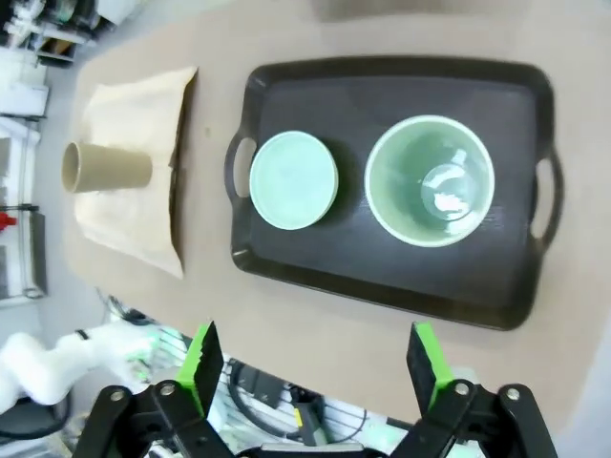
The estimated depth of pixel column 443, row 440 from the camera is 0.071 meters.
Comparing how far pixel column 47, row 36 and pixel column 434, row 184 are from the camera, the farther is pixel column 47, row 36.
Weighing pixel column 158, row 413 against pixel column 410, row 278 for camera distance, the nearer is pixel column 158, row 413.
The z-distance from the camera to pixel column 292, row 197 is 0.413 meters.
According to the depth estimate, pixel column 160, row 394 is 0.090 meters from the camera.
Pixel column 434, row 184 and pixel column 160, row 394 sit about 0.344 meters from each other.
